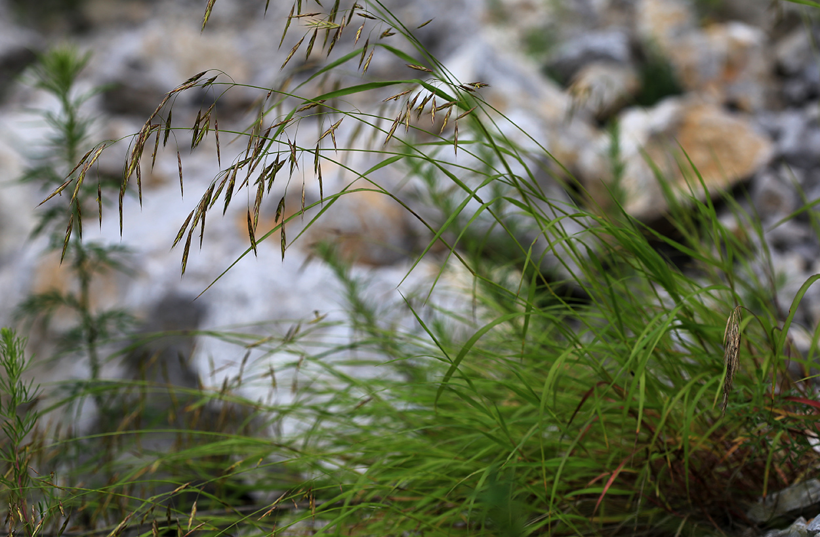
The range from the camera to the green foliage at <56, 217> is 630 mm.
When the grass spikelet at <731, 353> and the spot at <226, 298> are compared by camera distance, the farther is the spot at <226, 298>.
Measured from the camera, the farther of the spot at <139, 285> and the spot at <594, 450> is the spot at <139, 285>.
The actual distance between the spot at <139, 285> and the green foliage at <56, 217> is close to 255 mm.
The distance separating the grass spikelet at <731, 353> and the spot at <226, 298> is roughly 640 mm.
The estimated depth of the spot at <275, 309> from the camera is 845 mm.
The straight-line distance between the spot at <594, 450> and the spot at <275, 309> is 472 mm.
